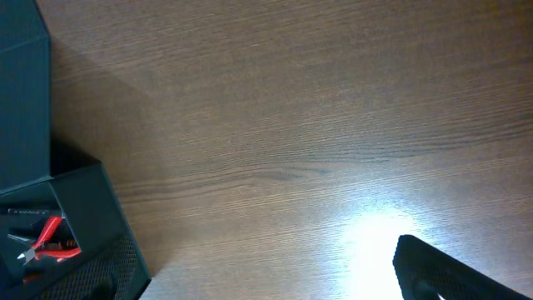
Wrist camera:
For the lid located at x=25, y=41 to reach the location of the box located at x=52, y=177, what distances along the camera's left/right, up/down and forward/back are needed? right: 3.1 in / down: 6.5 in / back: 2.2 in
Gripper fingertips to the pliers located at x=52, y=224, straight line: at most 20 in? yes
